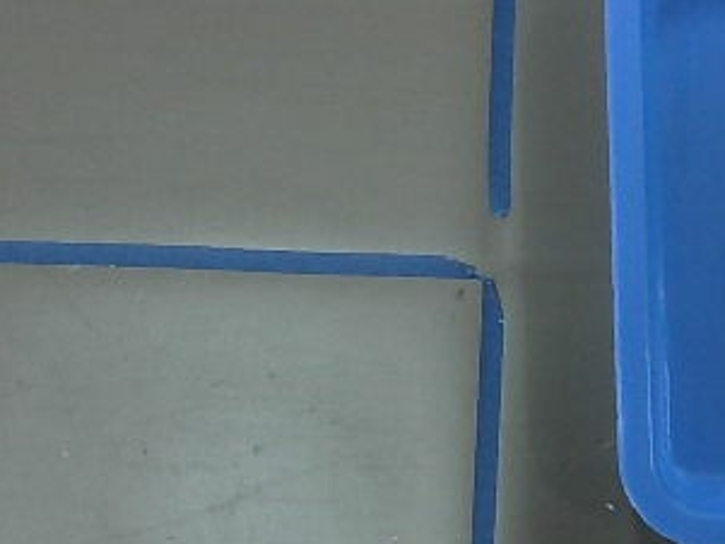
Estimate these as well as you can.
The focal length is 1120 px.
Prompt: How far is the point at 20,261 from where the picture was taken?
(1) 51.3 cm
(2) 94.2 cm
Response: (1) 51.3 cm

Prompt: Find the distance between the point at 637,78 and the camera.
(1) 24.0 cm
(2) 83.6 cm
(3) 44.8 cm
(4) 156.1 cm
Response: (3) 44.8 cm

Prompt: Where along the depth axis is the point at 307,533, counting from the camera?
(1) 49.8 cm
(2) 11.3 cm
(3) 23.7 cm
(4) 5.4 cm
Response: (1) 49.8 cm

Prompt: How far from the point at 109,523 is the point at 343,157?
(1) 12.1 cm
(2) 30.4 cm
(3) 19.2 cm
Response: (3) 19.2 cm

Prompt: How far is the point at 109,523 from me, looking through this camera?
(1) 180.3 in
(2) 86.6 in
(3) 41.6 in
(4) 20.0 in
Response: (4) 20.0 in

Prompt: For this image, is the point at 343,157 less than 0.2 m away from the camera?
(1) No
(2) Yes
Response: (1) No

